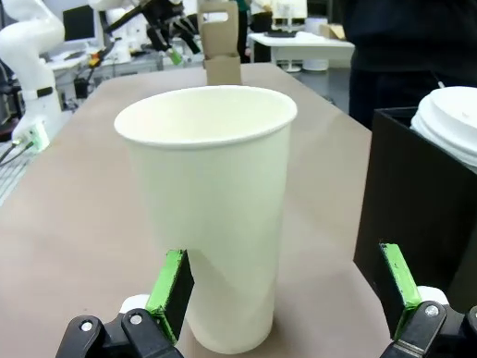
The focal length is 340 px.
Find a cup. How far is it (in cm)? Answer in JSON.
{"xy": [210, 209], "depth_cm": 13.9}
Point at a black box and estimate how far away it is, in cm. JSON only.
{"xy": [427, 209], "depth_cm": 18.5}
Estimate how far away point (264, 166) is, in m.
0.14
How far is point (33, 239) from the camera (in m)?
0.31
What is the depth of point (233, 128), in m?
0.20
